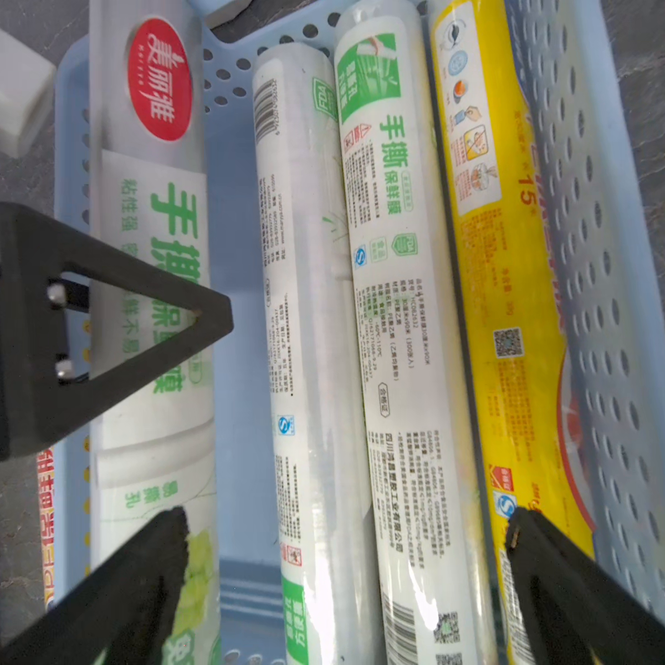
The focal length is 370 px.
Would the gripper have to move left or right to meet the light-blue basket at (617, 289)? -> right
Looking down the gripper's axis, how far ahead of the tips is the light-blue basket at (617, 289)? A rough figure will do. -> 40 mm
gripper-frame offset to the white green-labelled roll at (154, 173)? A rough figure will do. -> 76 mm left, 72 mm up, 94 mm forward
